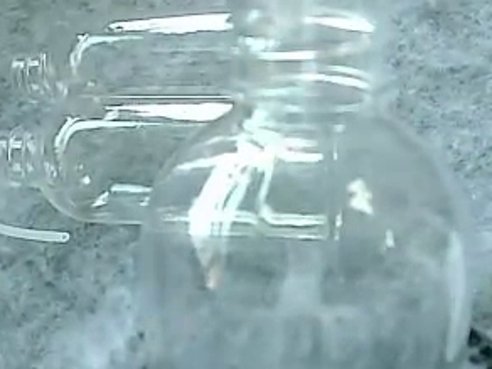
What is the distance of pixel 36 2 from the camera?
0.343 m

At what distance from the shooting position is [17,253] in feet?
0.805

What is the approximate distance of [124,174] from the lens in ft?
0.836

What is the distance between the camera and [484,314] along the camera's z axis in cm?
21.2

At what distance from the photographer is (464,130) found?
261mm

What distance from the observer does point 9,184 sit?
0.878 ft

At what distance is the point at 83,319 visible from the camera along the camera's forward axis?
0.226m
